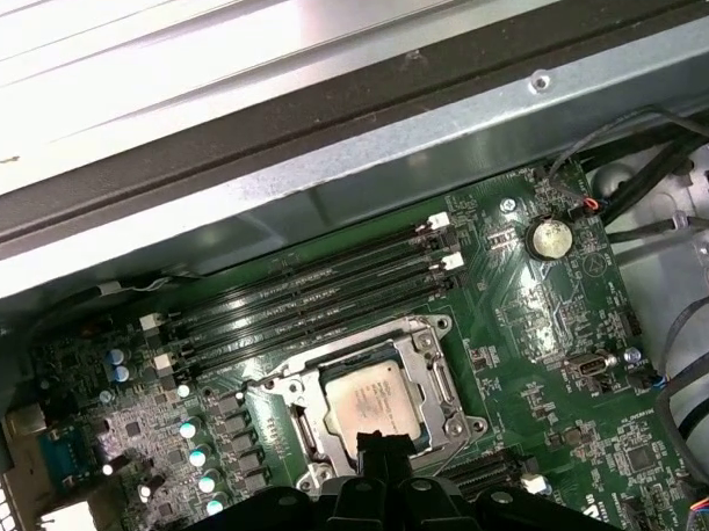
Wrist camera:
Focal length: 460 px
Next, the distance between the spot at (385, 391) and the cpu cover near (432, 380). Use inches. about 0.9 in
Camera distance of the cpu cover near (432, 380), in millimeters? about 228 mm
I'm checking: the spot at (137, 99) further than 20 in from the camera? nope
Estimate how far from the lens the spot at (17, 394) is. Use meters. about 0.216 m
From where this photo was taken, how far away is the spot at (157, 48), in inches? about 10.5 in
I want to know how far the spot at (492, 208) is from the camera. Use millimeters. about 238 mm
